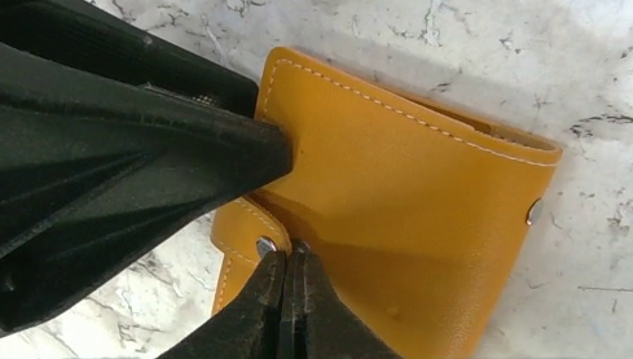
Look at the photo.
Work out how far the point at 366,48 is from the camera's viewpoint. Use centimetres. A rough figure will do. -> I'd say 15 centimetres.
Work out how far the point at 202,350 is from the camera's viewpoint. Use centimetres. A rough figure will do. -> I'd say 8 centimetres.
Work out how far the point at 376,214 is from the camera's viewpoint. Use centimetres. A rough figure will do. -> I'd say 14 centimetres.
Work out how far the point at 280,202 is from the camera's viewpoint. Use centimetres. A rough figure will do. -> I'd say 16 centimetres.
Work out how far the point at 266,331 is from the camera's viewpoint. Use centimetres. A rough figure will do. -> I'd say 9 centimetres.
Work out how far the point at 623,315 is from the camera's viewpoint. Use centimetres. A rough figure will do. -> I'd say 14 centimetres.
